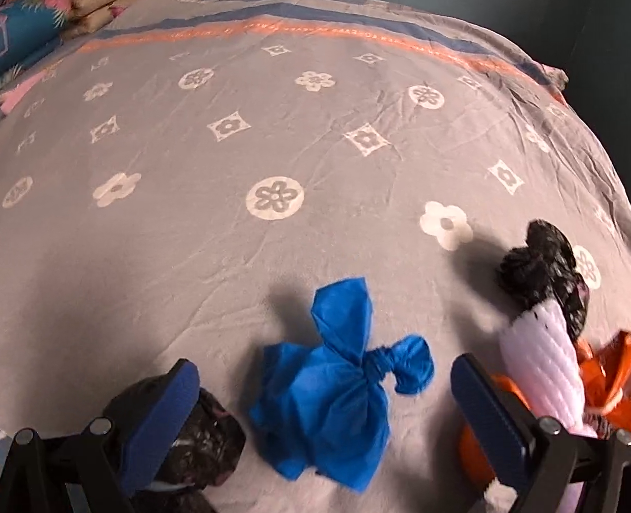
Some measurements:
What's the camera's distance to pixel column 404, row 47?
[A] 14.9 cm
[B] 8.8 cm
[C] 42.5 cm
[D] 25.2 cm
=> C
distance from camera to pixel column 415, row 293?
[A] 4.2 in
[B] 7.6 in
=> B
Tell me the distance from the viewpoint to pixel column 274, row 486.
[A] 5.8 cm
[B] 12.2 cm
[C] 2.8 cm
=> B
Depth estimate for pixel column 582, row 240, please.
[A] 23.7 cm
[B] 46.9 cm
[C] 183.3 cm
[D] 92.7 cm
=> A
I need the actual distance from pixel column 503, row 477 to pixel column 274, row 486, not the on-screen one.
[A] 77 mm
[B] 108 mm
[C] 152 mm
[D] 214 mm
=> B
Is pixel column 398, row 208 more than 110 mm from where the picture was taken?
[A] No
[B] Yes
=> B
